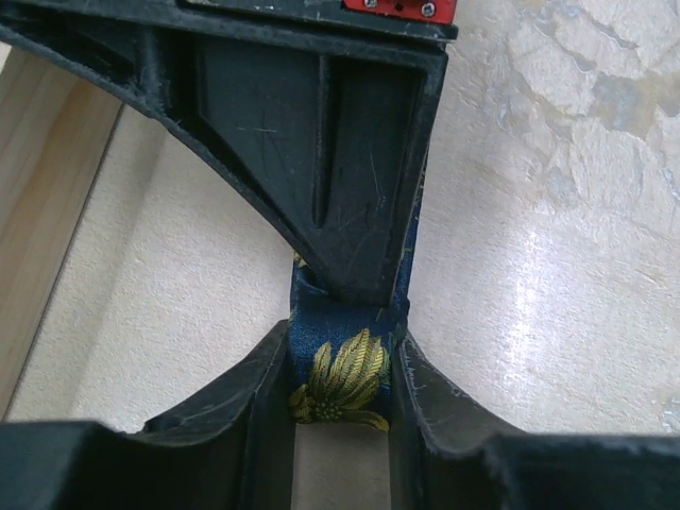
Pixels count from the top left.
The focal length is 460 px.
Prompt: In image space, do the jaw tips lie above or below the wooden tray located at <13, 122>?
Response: Below

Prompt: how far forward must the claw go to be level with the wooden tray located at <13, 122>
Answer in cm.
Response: Roughly 3.0 centimetres

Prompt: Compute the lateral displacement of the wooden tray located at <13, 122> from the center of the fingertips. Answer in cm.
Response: 9.1 centimetres to the left

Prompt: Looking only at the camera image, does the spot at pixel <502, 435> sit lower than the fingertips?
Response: Yes

